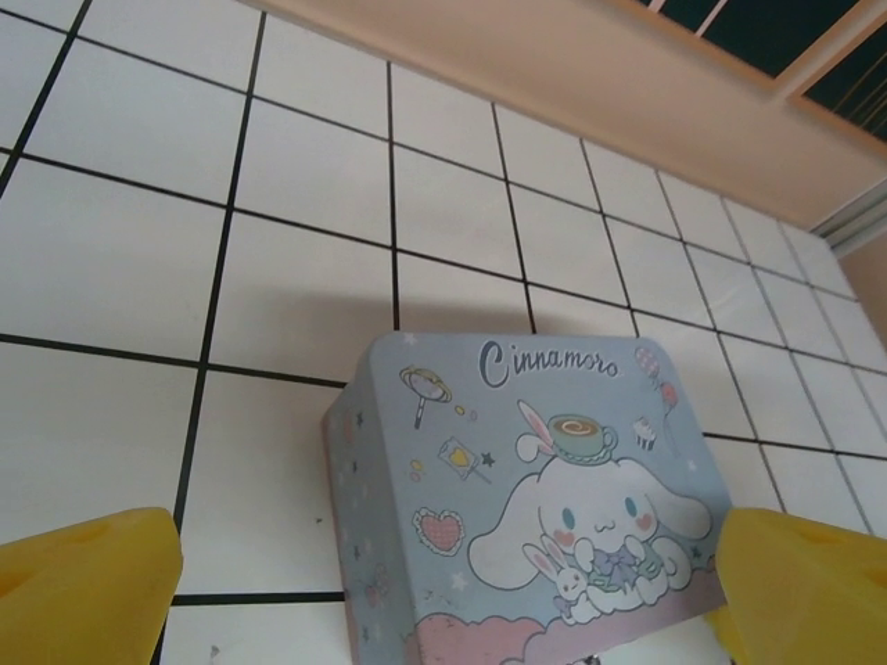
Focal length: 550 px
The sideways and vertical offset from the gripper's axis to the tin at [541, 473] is 38mm right and 74mm down.
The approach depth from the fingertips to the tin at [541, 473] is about 103mm.
